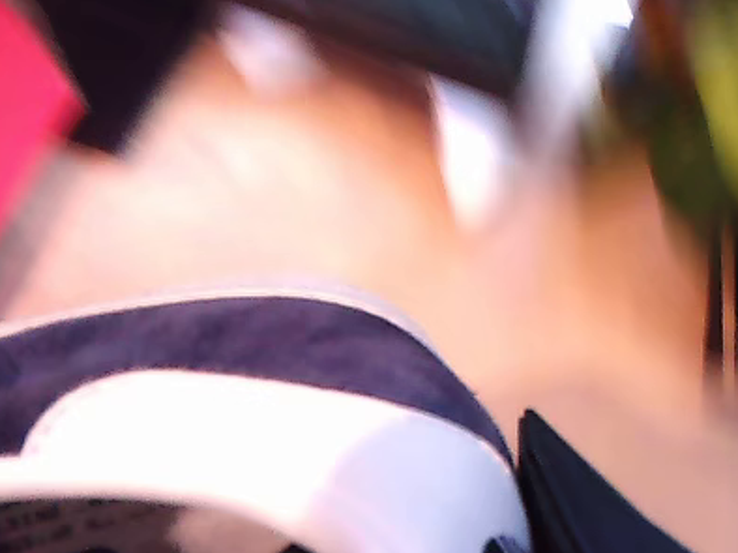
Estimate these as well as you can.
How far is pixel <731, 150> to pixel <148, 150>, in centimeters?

29.5 centimeters

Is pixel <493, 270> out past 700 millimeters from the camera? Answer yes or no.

no

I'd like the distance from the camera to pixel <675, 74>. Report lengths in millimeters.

353 millimeters

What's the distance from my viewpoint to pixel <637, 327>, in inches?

16.3 inches

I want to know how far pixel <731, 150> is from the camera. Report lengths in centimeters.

28.5 centimeters

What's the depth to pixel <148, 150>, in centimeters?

45.6 centimeters

